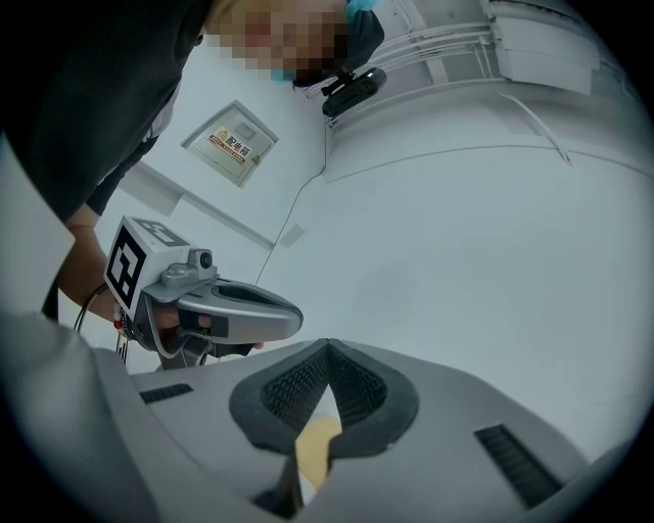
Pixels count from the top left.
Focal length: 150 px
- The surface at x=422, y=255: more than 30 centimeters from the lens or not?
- yep
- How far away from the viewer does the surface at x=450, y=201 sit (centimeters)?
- I'd estimate 57.7 centimeters.
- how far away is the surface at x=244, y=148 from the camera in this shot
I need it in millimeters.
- It's about 871 millimeters away.
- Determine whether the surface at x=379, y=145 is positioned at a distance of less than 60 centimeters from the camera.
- nope
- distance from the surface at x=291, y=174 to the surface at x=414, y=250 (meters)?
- It comes to 1.102 meters.
